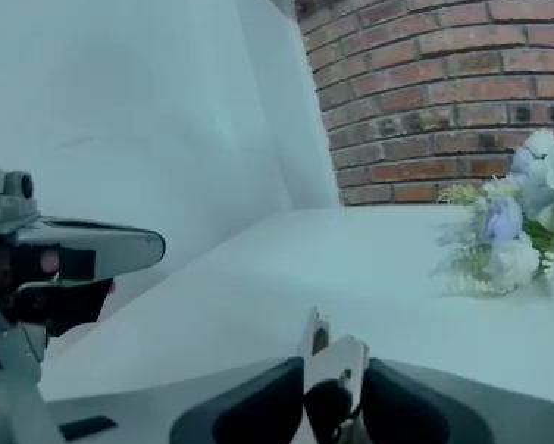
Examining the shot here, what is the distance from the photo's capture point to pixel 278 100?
522 millimetres

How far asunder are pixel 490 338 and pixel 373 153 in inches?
20.92

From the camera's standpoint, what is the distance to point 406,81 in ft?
1.37

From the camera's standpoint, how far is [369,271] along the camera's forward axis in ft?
0.69

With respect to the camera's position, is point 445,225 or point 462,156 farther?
point 462,156

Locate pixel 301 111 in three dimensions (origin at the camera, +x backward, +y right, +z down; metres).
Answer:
(-0.573, 0.057, -0.297)

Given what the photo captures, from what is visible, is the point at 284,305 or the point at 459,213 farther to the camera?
the point at 459,213

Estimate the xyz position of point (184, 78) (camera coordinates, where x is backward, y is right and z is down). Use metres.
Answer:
(-0.509, -0.236, -0.347)

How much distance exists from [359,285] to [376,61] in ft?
1.76

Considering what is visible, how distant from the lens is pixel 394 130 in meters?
0.48

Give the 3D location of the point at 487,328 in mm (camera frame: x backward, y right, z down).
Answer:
(-94, 137, 69)

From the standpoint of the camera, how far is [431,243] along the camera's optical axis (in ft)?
0.69

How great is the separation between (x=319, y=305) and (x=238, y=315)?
89 millimetres

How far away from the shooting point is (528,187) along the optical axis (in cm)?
11.3

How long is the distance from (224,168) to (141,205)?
0.22 meters

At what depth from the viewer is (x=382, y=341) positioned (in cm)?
12.8

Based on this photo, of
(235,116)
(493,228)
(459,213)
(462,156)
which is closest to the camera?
(493,228)

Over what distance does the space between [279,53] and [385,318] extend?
63.4 centimetres

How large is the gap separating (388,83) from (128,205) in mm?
625

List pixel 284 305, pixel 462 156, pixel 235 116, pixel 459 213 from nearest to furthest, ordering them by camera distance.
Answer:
1. pixel 284 305
2. pixel 459 213
3. pixel 462 156
4. pixel 235 116

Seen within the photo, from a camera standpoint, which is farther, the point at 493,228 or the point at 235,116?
the point at 235,116

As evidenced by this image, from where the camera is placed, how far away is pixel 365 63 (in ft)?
1.53

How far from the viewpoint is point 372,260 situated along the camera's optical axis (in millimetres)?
224
